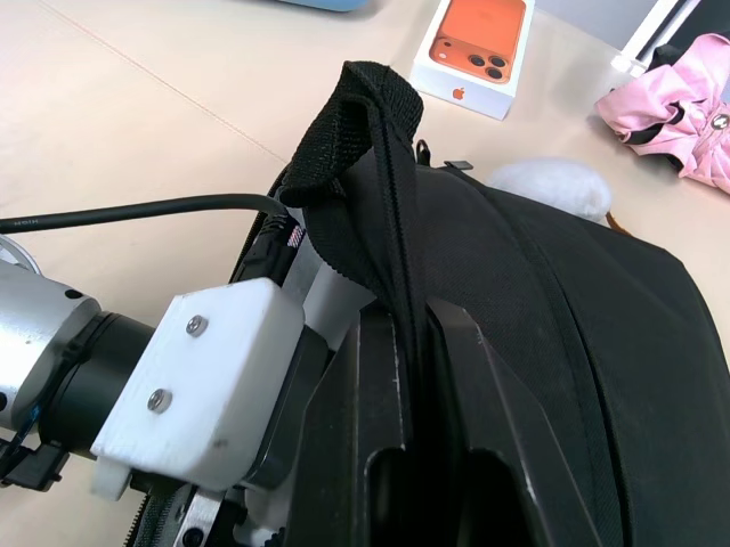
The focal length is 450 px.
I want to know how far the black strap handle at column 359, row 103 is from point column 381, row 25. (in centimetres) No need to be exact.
44 centimetres.
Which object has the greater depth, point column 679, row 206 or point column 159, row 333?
Point column 679, row 206.
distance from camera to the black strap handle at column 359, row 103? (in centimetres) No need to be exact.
9 centimetres.
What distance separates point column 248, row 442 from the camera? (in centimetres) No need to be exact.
11 centimetres.
